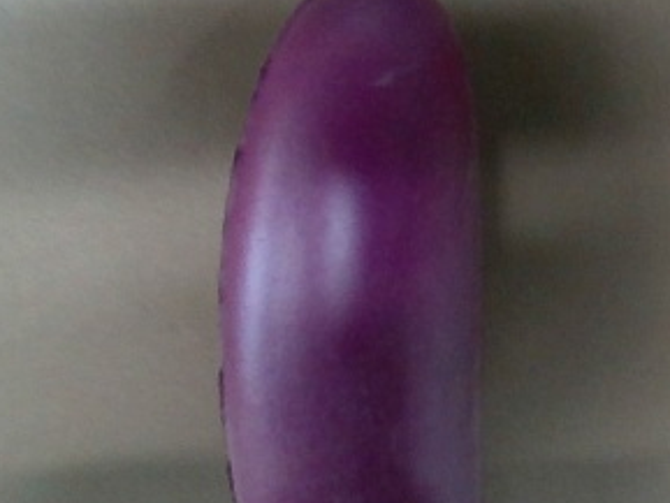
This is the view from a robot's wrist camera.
the surface at (659, 47) vs the surface at (300, 353) closest:
the surface at (300, 353)
the eggplant located at (353, 374) z-depth:
119 mm
depth to the surface at (636, 413):
168 mm
